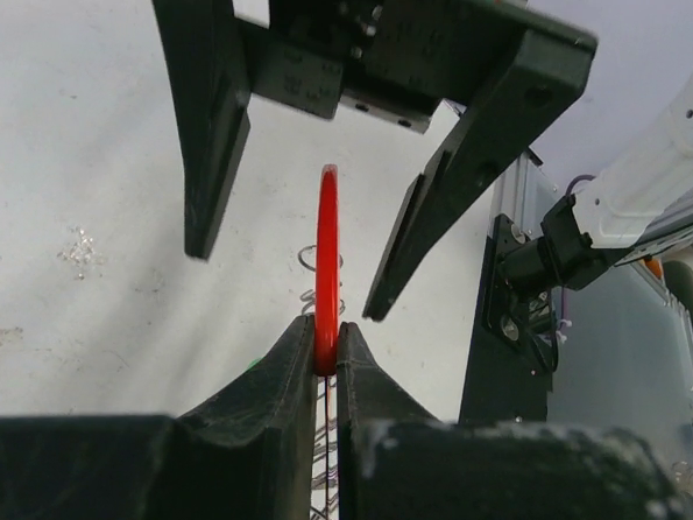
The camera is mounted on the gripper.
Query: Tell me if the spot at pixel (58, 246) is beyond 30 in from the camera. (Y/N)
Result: N
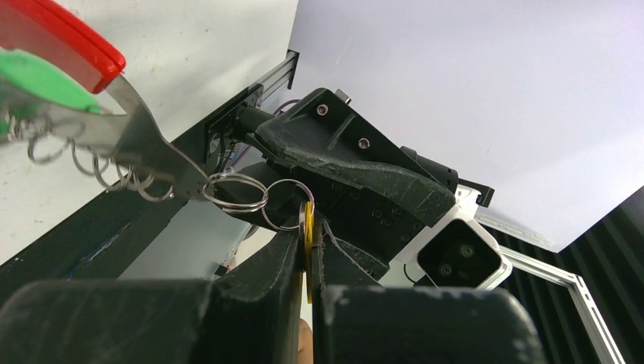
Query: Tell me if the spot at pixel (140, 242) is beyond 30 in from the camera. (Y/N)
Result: N
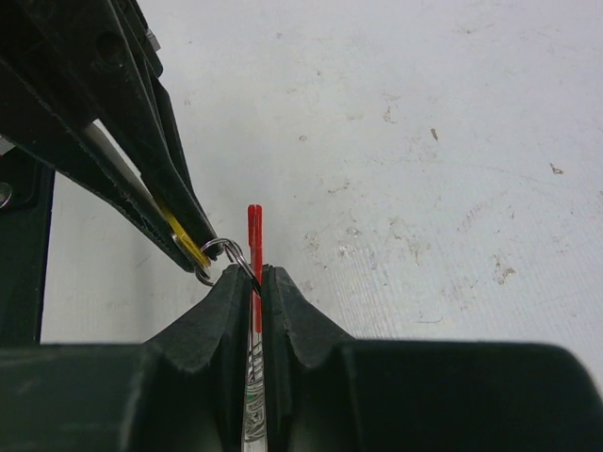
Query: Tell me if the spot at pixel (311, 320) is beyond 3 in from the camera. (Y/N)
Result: Y
